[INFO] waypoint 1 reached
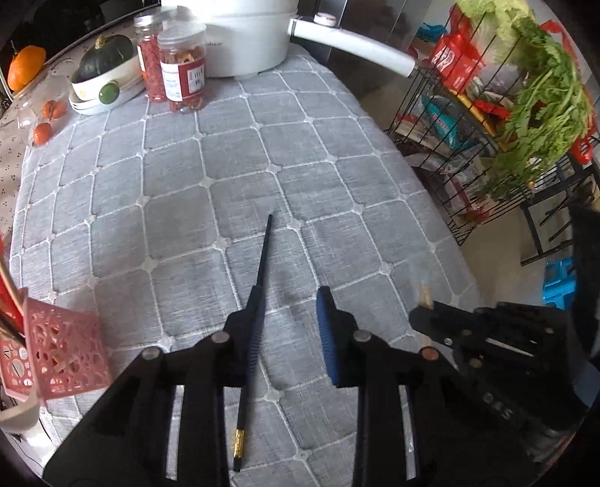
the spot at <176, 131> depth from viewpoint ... 9.5 inches
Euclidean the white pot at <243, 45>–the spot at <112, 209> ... 10.7 inches
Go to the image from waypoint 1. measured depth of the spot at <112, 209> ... 7.5 inches
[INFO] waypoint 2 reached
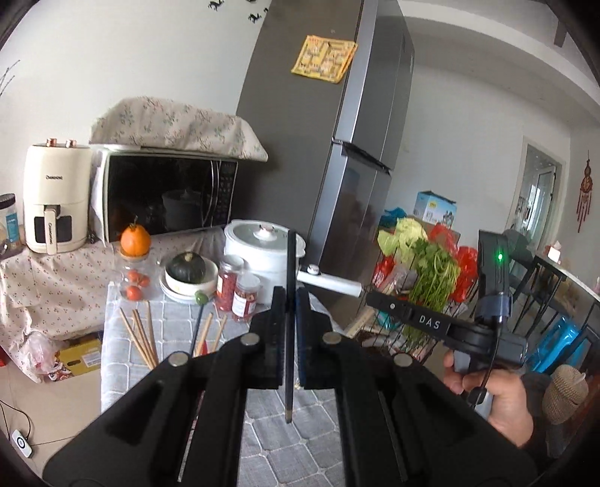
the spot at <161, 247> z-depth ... 26.4 inches
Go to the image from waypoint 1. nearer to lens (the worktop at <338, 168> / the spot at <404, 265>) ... the spot at <404, 265>
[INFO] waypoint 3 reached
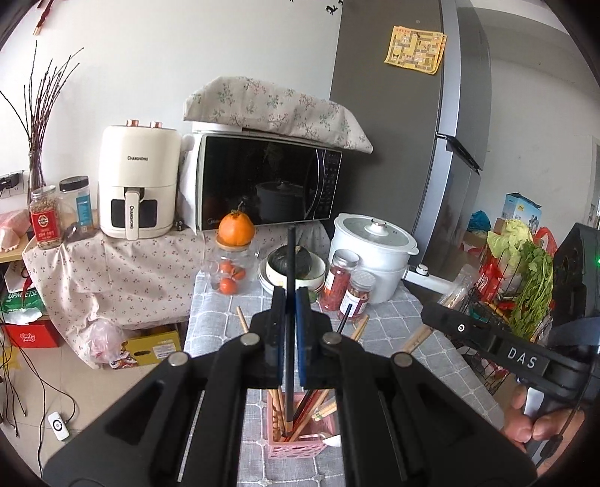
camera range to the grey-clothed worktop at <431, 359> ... 15.5 inches
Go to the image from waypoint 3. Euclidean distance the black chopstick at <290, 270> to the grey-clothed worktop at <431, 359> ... 19.2 inches
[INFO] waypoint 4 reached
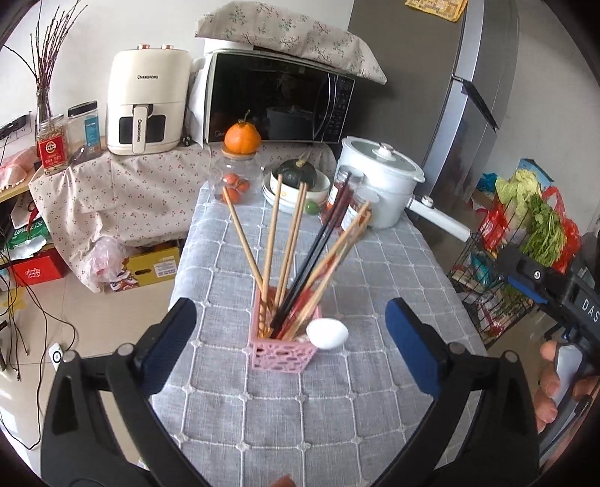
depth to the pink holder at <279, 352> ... 9.0 inches
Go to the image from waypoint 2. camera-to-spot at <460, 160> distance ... 85.7 inches
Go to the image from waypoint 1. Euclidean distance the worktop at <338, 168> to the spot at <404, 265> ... 5.2 inches
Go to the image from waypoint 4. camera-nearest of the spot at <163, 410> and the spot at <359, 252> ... the spot at <163, 410>
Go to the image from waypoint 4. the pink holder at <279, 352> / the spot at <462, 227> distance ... 22.3 inches
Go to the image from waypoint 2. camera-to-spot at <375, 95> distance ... 28.7 inches
